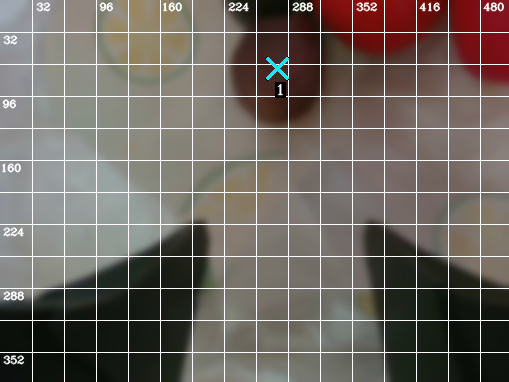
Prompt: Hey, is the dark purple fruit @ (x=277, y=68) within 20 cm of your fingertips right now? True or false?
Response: True

